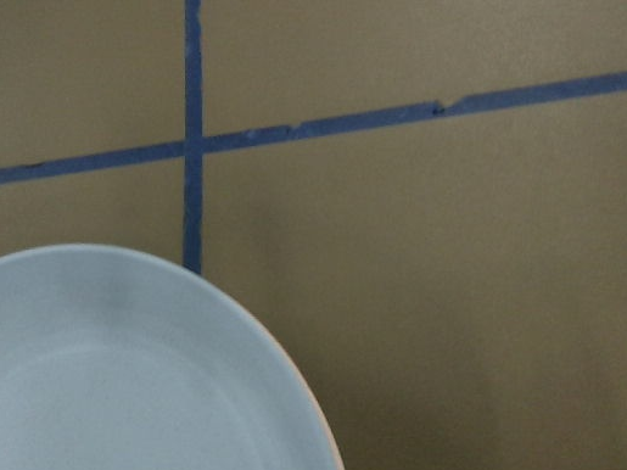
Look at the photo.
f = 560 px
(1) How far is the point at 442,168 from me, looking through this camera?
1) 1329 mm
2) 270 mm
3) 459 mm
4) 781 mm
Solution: 2
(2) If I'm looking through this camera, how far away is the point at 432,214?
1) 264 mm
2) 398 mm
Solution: 1
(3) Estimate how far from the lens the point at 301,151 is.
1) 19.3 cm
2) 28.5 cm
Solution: 2
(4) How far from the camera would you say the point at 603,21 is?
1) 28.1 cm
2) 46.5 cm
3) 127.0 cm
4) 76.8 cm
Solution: 1
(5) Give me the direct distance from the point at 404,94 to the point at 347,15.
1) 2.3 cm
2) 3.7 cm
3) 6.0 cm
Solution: 3
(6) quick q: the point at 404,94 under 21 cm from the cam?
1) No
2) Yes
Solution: 1
